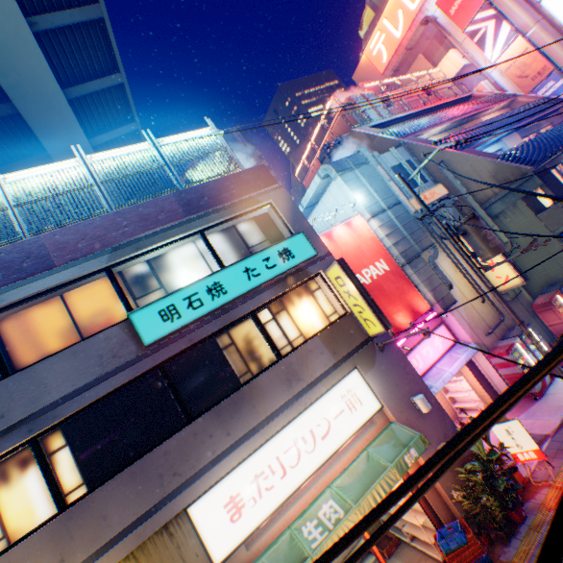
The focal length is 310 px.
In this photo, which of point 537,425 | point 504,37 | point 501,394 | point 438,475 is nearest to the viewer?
point 501,394

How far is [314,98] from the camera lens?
221ft

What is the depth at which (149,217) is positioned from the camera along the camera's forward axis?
904cm

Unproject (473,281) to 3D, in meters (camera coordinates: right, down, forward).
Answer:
(8.91, -0.05, 14.11)

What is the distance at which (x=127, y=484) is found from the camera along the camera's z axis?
21.9 ft

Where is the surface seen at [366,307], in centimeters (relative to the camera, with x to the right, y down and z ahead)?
(254, 77, 914)

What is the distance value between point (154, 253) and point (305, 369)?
554cm

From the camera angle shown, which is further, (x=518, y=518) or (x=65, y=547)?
(x=518, y=518)

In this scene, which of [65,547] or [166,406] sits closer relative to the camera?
[65,547]

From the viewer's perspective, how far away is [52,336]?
7.84 meters

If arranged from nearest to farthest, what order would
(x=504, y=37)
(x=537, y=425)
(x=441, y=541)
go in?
(x=441, y=541), (x=537, y=425), (x=504, y=37)

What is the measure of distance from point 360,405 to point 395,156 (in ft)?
43.4

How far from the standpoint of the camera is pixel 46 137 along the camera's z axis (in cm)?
1642

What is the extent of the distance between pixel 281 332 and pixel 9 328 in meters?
6.92

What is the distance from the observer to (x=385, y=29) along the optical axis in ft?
118

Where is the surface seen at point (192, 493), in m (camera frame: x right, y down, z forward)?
(-1.94, 4.63, 6.94)

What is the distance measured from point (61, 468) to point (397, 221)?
13976 millimetres

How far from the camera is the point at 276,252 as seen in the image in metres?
9.74

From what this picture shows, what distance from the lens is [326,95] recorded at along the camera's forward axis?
217 feet

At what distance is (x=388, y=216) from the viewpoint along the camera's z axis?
45.2 ft

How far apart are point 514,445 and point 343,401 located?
5199mm

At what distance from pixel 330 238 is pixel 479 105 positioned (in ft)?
73.8
